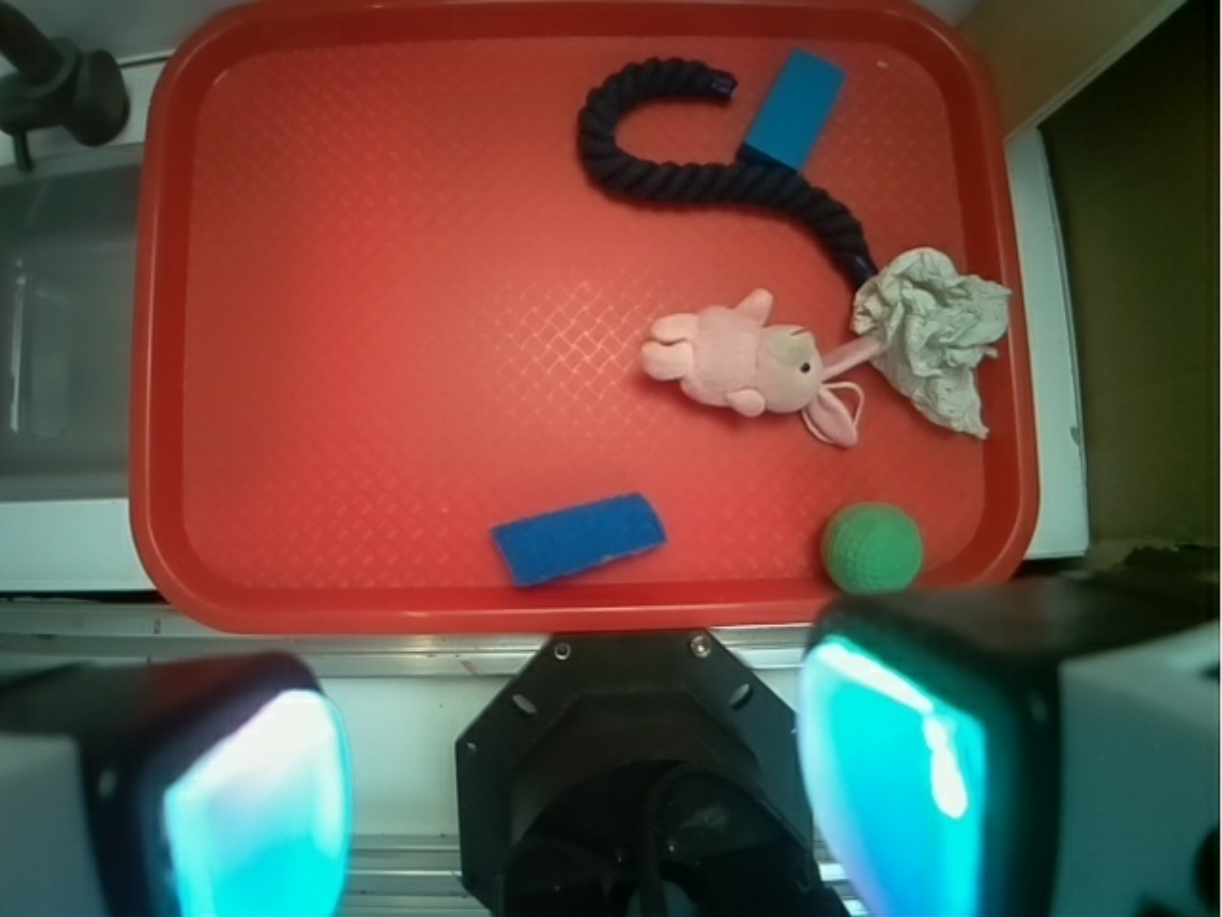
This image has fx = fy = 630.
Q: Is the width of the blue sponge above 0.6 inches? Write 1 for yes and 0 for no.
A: 1
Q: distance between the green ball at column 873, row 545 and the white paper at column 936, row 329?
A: About 4 inches apart.
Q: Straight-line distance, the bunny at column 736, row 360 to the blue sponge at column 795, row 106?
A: My estimate is 5 inches.
